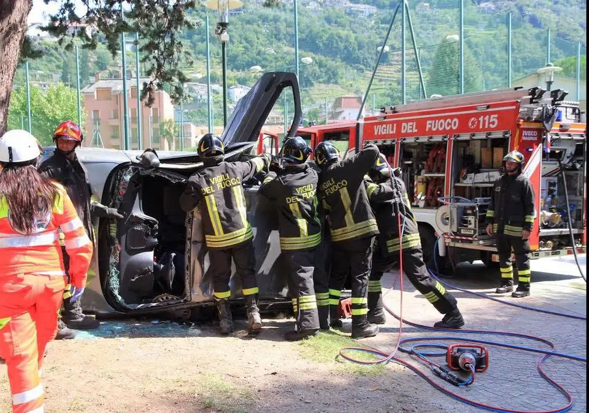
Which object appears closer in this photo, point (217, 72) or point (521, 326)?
point (521, 326)

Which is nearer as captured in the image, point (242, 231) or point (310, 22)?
point (242, 231)

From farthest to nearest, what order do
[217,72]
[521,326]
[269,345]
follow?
[217,72]
[521,326]
[269,345]

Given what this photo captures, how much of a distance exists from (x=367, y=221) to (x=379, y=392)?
1765 millimetres

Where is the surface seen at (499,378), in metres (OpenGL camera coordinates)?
(1.56, -1.31, -4.27)

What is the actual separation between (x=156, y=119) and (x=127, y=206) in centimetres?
5869

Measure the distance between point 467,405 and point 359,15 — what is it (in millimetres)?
42084

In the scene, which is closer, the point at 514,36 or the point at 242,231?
the point at 242,231

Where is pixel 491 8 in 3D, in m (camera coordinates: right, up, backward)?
(10.51, 10.54, -29.88)

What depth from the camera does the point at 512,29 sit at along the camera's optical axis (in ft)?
85.5

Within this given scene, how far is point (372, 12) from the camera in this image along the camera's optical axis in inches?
1459

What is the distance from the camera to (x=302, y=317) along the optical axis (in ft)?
16.5

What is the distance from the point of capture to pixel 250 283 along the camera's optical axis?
517 centimetres

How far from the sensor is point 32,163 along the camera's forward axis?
329 centimetres

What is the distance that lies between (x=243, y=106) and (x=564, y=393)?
14.4 ft

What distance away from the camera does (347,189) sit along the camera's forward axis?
17.2 ft

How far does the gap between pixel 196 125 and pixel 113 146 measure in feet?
48.2

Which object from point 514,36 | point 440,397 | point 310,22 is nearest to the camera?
point 440,397

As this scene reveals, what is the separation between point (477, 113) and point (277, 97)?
3358 millimetres

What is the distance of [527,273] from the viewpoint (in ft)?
23.8

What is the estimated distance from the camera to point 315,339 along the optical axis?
5.03 metres

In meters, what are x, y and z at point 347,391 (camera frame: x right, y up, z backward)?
(0.37, -1.29, -3.91)

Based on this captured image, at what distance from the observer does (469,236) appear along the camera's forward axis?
8031 mm
